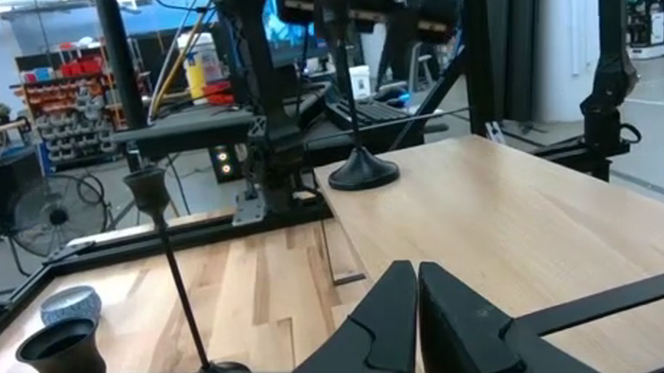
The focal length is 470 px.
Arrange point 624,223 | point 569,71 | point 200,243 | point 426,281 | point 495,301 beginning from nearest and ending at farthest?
point 426,281 → point 495,301 → point 624,223 → point 200,243 → point 569,71

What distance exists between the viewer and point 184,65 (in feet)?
5.33

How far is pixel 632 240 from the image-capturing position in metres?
0.24

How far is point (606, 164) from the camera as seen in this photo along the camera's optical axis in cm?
81.6

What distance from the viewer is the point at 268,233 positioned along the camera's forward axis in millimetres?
774

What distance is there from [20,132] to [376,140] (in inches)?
155.51

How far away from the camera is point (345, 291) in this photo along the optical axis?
546 mm

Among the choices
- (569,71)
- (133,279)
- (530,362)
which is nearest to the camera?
(530,362)

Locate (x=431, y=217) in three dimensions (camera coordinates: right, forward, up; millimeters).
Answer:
(72, 329, -22)

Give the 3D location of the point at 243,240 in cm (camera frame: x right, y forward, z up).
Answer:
(-13.8, 75.9, -8.7)

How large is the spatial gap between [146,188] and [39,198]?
379.8cm

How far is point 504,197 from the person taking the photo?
340mm

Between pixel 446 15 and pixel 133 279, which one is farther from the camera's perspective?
pixel 133 279

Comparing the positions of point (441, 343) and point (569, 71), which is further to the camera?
point (569, 71)

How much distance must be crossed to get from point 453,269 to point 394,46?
0.30 m

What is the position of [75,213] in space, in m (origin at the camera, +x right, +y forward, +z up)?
(-1.865, 3.603, -0.200)

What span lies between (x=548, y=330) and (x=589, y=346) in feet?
0.05

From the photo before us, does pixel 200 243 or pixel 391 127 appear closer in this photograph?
pixel 200 243

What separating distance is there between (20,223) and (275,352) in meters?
3.69

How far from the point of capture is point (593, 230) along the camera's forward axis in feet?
0.86

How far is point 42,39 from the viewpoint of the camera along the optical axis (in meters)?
4.19

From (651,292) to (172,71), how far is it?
1.52 metres

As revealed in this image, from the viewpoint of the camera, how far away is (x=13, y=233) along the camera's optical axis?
3448 mm
